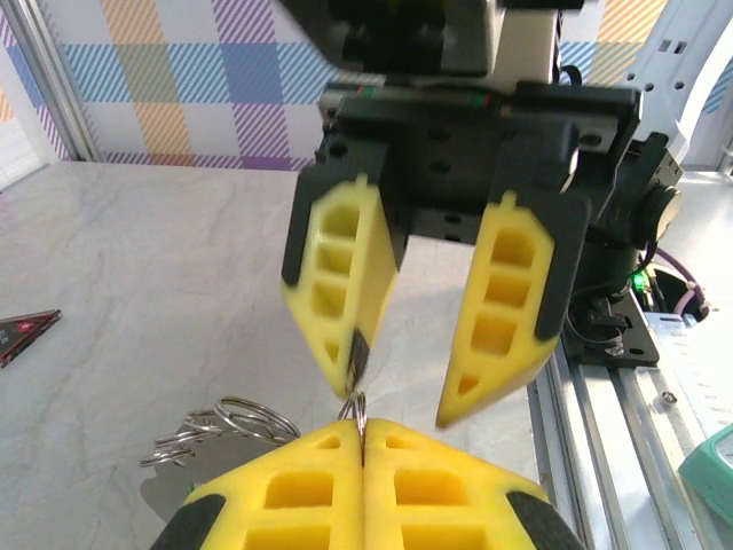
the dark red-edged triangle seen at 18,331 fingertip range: 43.5 cm
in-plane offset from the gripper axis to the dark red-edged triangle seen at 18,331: left: 30.7 cm; down: 14.8 cm
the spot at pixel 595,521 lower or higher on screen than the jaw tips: lower
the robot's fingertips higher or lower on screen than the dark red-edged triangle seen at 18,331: lower
